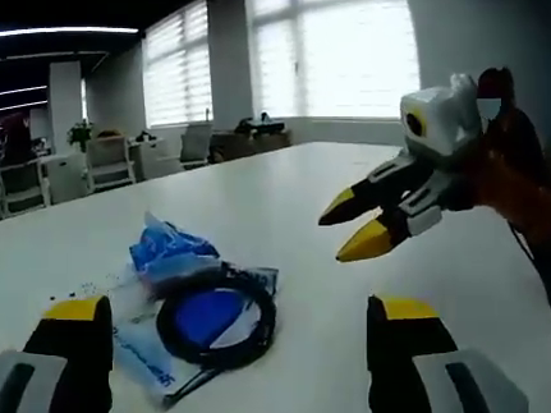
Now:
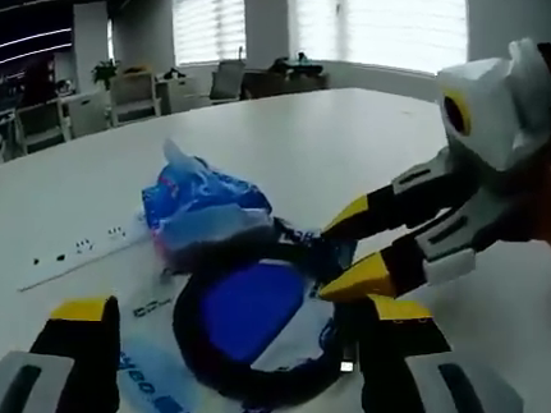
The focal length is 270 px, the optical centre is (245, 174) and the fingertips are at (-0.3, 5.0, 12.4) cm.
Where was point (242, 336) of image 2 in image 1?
[203, 330]
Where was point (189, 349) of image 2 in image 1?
[167, 338]
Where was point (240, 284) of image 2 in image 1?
[201, 302]
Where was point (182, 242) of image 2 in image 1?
[161, 277]
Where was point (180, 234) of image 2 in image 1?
[159, 272]
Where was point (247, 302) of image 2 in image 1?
[205, 312]
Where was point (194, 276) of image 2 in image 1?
[170, 298]
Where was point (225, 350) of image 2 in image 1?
[191, 338]
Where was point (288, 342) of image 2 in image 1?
[232, 333]
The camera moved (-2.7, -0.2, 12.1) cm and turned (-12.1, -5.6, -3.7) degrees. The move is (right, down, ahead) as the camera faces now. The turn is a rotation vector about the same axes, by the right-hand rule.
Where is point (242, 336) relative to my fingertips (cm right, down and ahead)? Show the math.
Same point in image 1: (203, 330)
Lens distortion: too large to triangulate
Depth ≈ 15.4 cm
Right of the camera ≈ -0.2 cm
Down from the camera ≈ 10.7 cm
Offset = (right, down, depth) - fingertips = (-0.2, 10.7, 15.4) - (-0.3, 5.0, 12.4) = (0.1, 5.7, 3.0) cm
Is that point where the fingertips would close? no
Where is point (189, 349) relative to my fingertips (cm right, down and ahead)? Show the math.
Same point in image 1: (167, 338)
Lens distortion: too large to triangulate
Depth ≈ 13.9 cm
Right of the camera ≈ -3.5 cm
Down from the camera ≈ 10.9 cm
Offset = (right, down, depth) - fingertips = (-3.5, 10.9, 13.9) - (-0.3, 5.0, 12.4) = (-3.2, 5.9, 1.5) cm
Is that point where the fingertips would close? no
